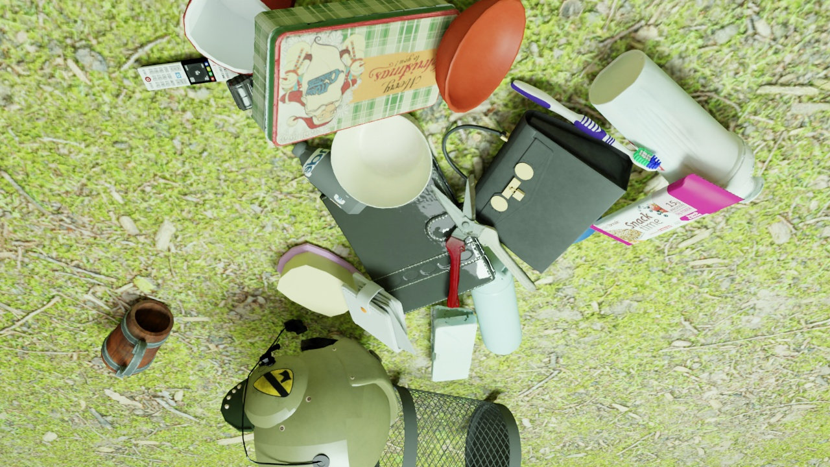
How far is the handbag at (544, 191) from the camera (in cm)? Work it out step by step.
Edge pixels: (586, 134), (508, 249)
True size across the line of sight ≈ 16.7 cm
Size in pixels = √((586 − 508)² + (249 − 134)²) = 139 px
Focal length ≈ 600 px
Depth = focal length × true size / size in pixels = 600 × 16.7 / 139 = 72.1 cm
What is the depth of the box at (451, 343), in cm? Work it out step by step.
Edge pixels: (453, 308), (454, 380)
True size across the line of sight ≈ 11.9 cm
Size in pixels = √((454 − 453)² + (380 − 308)²) = 72 px
Depth = focal length × true size / size in pixels = 600 × 11.9 / 72 = 99.2 cm
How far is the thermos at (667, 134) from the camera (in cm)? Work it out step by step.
Edge pixels: (601, 71), (750, 201)
True size across the line of sight ≈ 22.6 cm
Size in pixels = √((750 − 601)² + (201 − 71)²) = 198 px
Depth = focal length × true size / size in pixels = 600 × 22.6 / 198 = 68.5 cm
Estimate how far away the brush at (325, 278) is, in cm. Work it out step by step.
Edge pixels: (279, 258), (404, 320)
True size across the line of sight ≈ 21.1 cm
Size in pixels = √((404 − 279)² + (320 − 258)²) = 140 px
Depth = focal length × true size / size in pixels = 600 × 21.1 / 140 = 90.4 cm
